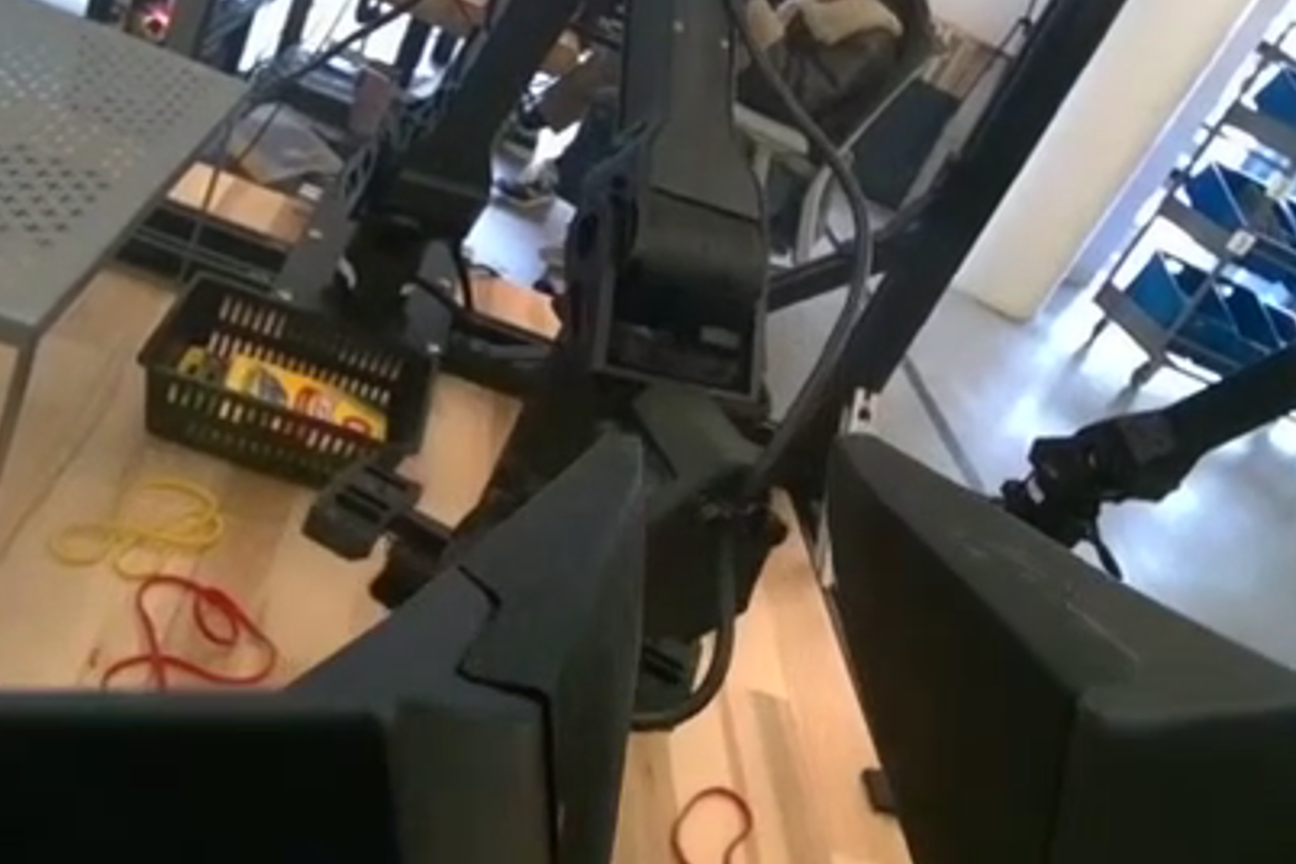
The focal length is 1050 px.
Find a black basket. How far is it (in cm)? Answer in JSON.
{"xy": [227, 317], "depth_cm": 64.5}
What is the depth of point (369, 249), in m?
0.727
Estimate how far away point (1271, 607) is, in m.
3.231
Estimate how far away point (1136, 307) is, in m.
4.566
